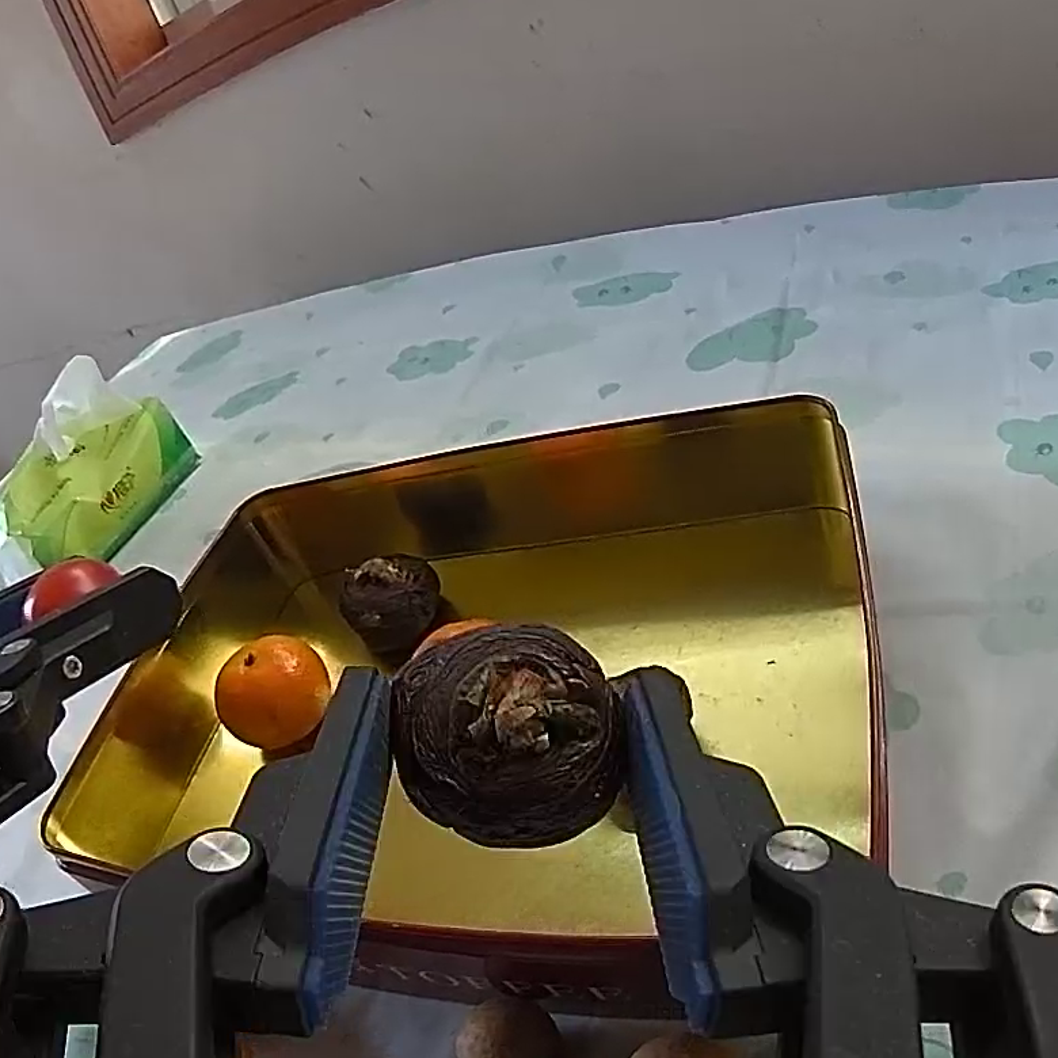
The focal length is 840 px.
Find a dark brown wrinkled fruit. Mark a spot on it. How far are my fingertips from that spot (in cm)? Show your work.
Where the fingertips would meet: at (514, 710), depth ≈ 12.9 cm
Dark brown wrinkled fruit: at (507, 742), depth ≈ 11.0 cm
Ahead = object depth - fingertip depth = 11.0 - 12.9 = -1.9 cm
Right of the fingertips ≈ -0.1 cm
Down from the fingertips ≈ -0.1 cm
Straight-line distance = √(ahead² + right² + down²) = √((-1.9)² + (-0.1)² + (-0.1)²) = 1.9 cm
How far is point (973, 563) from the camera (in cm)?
23.6
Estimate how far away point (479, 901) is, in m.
0.209
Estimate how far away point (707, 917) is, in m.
0.071
